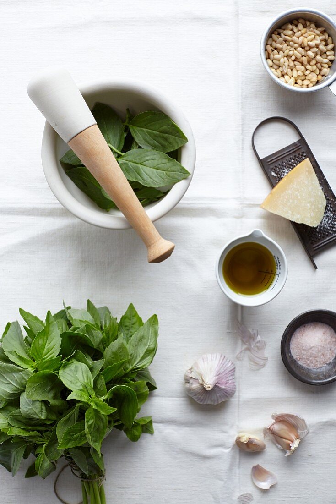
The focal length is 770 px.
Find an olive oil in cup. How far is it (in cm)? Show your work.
Location: (252, 270)
Opposite edges: (240, 304), (262, 233)
Apparent size = √((262 − 240)² + (304 − 233)²) = 74 px
Actual size ≈ 7.4 cm
Distance = focal length × actual size ÷ apparent size = 770 × 7.4 ÷ 74 = 77.0 cm
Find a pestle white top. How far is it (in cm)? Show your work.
Location: (60, 101)
Opposite edges: (40, 71), (80, 131)
Apparent size = √((80 − 40)² + (131 − 71)²) = 72 px
Actual size ≈ 6.1 cm
Distance = focal length × actual size ÷ apparent size = 770 × 6.1 ÷ 72 = 65.2 cm
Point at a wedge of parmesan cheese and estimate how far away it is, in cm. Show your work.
Location: (298, 196)
Opposite edges: (291, 220), (308, 159)
Apparent size = √((308 − 291)² + (220 − 159)²) = 63 px
Actual size ≈ 6.3 cm
Distance = focal length × actual size ÷ apparent size = 770 × 6.3 ÷ 63 = 77.0 cm
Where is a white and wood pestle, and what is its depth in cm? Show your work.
Location: (92, 151)
Opposite edges: (40, 72), (165, 258)
Apparent size = √((165 − 40)² + (258 − 72)²) = 224 px
Actual size ≈ 19.3 cm
Distance = focal length × actual size ÷ apparent size = 770 × 19.3 ÷ 224 = 66.3 cm
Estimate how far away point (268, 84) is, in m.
0.787
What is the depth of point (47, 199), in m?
0.779
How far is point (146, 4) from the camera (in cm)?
78.1
